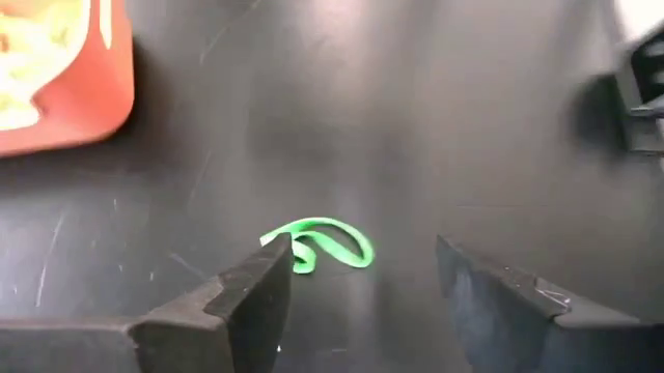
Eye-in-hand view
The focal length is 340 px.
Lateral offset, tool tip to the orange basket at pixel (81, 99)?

12.3 cm to the left

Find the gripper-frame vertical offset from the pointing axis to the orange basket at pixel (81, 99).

4.2 cm up

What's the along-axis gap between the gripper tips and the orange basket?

roughly 5.5 cm

